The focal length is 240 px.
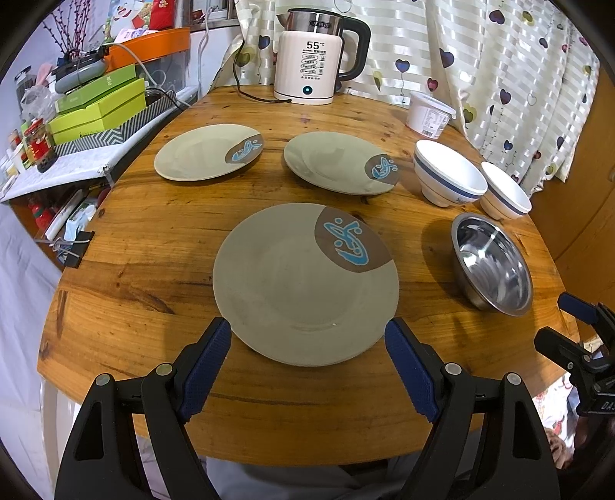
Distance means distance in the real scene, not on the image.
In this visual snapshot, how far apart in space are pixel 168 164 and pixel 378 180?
10.38 inches

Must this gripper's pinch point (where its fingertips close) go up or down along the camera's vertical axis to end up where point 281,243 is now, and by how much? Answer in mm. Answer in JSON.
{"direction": "up", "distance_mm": 48}

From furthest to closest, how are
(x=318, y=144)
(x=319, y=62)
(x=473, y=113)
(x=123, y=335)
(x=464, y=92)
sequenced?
(x=473, y=113), (x=464, y=92), (x=319, y=62), (x=318, y=144), (x=123, y=335)

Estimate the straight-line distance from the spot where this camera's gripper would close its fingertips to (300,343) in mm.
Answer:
32

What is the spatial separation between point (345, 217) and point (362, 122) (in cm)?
31.8

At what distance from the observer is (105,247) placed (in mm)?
184

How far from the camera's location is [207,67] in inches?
19.96

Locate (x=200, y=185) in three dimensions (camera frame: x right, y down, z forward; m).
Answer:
(-0.122, -0.084, 0.247)

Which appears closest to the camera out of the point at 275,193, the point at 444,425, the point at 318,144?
the point at 444,425

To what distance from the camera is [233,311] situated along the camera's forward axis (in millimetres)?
158

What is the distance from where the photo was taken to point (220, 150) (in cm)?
27.9

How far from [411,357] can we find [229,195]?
0.753 feet

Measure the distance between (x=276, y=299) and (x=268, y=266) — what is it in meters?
0.03

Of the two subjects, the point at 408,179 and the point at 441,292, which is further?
the point at 408,179

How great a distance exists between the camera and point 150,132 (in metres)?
0.39

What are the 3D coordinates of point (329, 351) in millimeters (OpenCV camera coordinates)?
(16, 63, 149)

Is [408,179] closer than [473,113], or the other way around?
[408,179]

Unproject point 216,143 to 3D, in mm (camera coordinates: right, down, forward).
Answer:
(-125, -161, 287)

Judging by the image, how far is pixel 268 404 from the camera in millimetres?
134

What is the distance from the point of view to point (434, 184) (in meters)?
0.24

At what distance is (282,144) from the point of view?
31.6 centimetres

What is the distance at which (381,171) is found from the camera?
0.28 m

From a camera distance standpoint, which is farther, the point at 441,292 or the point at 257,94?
the point at 257,94

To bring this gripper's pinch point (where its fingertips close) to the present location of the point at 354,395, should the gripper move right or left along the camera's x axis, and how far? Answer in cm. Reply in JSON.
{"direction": "right", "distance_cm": 3.4}

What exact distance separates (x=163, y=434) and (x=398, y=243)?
23.9 cm

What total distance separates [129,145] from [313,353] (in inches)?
18.72

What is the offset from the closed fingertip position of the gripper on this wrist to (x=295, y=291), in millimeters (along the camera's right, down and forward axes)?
(-8, -9, 51)
